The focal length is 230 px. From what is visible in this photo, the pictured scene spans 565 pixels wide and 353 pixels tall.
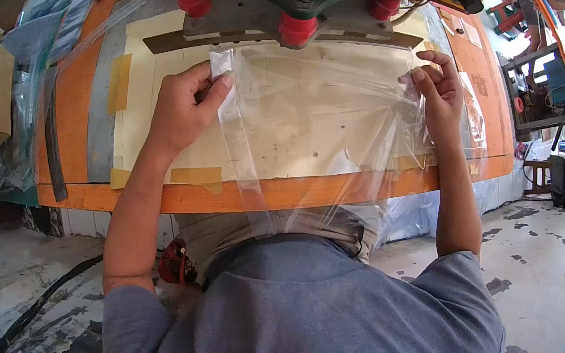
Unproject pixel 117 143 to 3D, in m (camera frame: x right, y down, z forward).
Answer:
(-0.274, -0.050, 0.304)

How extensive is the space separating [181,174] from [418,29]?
51.5cm

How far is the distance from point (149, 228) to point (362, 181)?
1.049ft

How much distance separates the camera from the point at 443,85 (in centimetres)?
25.4

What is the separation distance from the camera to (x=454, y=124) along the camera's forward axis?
264mm

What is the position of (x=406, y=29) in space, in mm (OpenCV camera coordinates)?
(241, -278, 324)

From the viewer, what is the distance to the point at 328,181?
0.33 metres

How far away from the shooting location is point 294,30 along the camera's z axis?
194 millimetres

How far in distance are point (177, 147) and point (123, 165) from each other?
0.473 ft

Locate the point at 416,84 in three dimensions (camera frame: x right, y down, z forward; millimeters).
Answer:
(190, -126, 262)

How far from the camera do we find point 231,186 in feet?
1.05

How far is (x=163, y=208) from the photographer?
319 millimetres

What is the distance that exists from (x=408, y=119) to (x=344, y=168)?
12.5 cm

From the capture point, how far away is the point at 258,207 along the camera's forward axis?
326 mm

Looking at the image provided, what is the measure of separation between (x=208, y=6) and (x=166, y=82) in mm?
102

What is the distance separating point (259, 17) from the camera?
20.3 centimetres

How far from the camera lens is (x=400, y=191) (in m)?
0.34

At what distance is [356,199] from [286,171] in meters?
0.12
